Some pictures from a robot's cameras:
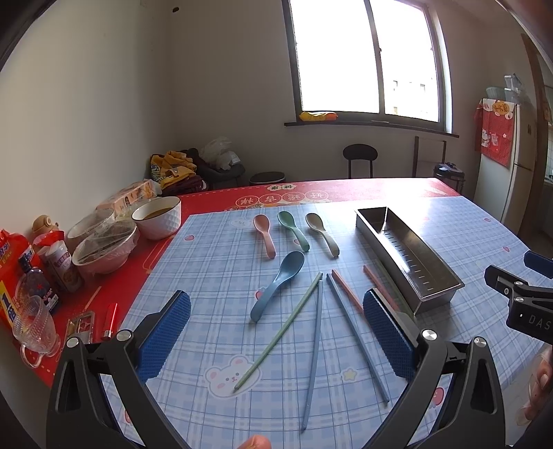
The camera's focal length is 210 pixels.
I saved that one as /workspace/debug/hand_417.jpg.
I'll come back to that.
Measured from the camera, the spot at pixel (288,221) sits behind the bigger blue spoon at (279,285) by 18 centimetres.
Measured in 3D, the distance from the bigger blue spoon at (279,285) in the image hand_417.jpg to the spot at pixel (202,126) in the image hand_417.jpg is 136 centimetres.
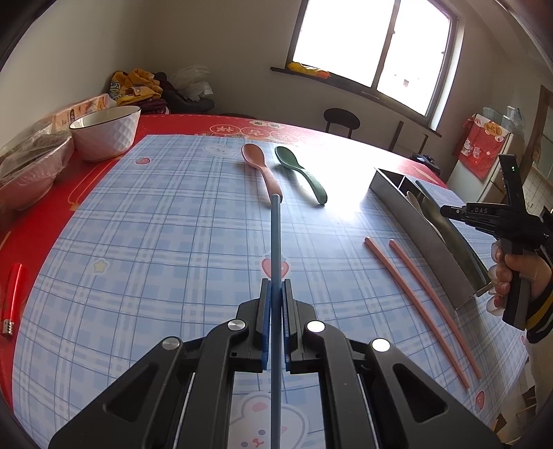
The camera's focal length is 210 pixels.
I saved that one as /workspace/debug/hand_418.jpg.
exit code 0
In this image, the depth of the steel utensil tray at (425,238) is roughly 24 centimetres.
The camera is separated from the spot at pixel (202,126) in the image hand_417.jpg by 129 centimetres.
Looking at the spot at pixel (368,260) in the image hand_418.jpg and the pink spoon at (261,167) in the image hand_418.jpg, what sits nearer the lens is the spot at pixel (368,260) in the image hand_418.jpg.
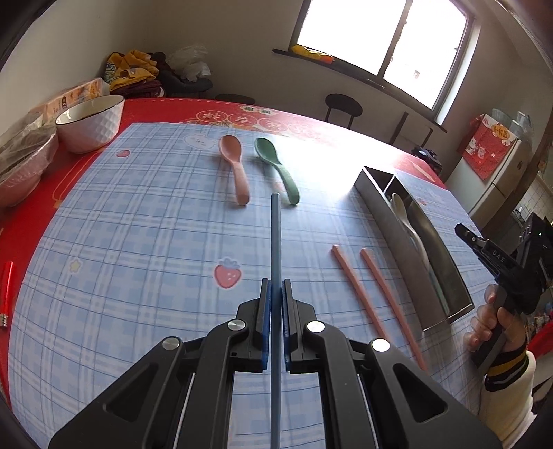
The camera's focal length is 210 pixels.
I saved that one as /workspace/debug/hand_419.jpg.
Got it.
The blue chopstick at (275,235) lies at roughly 14 centimetres from the camera.
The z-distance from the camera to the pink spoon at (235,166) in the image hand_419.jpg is 27 centimetres.
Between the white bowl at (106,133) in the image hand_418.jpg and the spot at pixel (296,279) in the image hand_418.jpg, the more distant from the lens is the white bowl at (106,133) in the image hand_418.jpg.
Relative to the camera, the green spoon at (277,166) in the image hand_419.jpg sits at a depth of 29 centimetres.
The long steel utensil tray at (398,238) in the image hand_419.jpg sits 25 centimetres from the camera.
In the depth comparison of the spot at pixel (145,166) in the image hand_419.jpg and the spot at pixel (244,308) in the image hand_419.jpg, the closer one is the spot at pixel (244,308) in the image hand_419.jpg.
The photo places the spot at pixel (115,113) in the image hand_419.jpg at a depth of 25 centimetres.
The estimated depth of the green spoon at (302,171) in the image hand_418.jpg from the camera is 31 centimetres.
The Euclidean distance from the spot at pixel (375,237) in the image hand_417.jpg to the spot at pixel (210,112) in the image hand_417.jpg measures 136 centimetres.
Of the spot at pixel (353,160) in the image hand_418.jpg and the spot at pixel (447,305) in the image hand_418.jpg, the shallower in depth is the spot at pixel (447,305) in the image hand_418.jpg.
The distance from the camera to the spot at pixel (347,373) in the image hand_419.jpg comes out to 5 centimetres.
